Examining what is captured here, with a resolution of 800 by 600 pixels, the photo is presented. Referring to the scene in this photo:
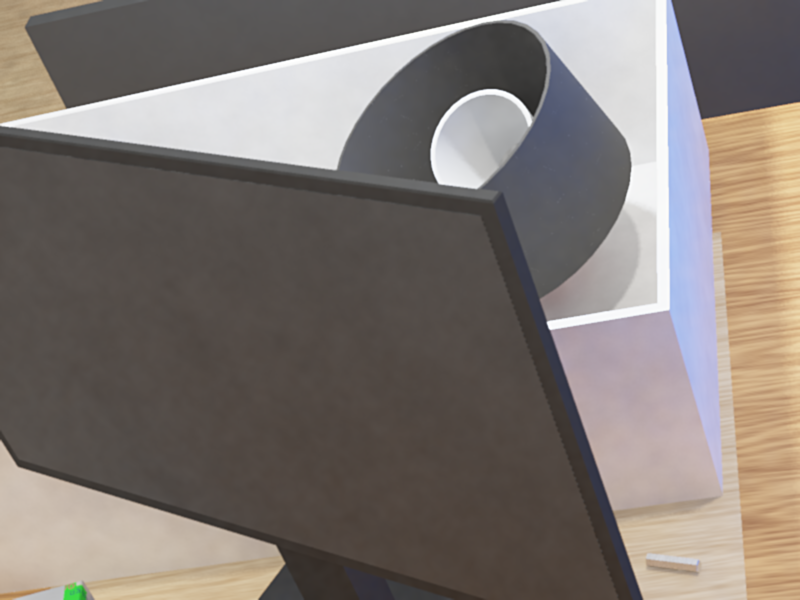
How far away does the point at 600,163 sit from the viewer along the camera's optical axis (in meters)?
1.291

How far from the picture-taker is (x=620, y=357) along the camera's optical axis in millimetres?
1118

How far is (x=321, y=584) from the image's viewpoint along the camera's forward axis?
3.666 ft

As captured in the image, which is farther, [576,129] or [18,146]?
[576,129]

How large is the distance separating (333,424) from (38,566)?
0.453m

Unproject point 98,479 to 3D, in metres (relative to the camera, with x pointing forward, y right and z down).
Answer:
(1.171, -0.200, 0.119)

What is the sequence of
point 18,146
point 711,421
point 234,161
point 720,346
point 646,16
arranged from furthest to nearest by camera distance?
point 646,16 → point 720,346 → point 711,421 → point 18,146 → point 234,161

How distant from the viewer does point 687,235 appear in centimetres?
124.4

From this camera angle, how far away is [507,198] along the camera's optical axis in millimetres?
1244

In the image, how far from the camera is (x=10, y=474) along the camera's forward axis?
49.30 inches

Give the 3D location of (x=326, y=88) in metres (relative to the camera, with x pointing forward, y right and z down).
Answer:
(1.483, -0.062, -0.178)

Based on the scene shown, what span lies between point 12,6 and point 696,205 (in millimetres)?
3334

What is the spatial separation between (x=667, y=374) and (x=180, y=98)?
22.39 inches

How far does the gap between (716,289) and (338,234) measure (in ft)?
1.939

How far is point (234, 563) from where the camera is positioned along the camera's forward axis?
4.222ft

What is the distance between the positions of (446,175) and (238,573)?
0.335m

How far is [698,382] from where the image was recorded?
116.4cm

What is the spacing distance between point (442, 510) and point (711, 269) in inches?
18.95

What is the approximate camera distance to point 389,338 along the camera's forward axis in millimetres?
863

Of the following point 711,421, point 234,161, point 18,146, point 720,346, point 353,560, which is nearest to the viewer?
point 234,161

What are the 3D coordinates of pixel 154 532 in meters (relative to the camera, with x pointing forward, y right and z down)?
(1.276, -0.178, 0.168)

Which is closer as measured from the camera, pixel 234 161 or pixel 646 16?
pixel 234 161
